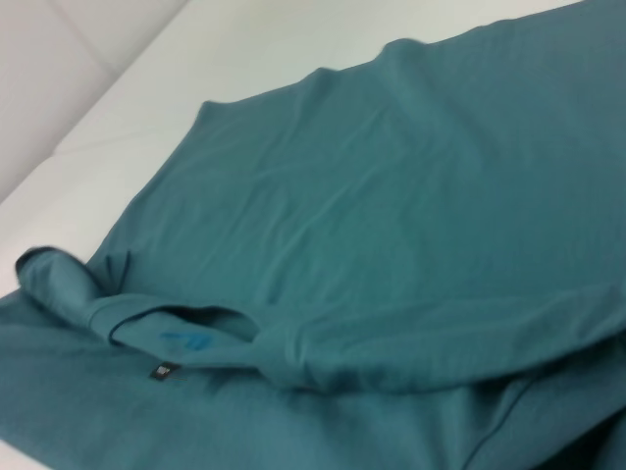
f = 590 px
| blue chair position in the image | No blue chair in this image. |
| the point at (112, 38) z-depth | 109.7 centimeters. |
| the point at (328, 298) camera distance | 38.0 centimeters. |
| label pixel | (163, 372) |
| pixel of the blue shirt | (392, 216) |
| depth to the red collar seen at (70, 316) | Not in frame. |
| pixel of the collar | (175, 334) |
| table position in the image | (117, 146) |
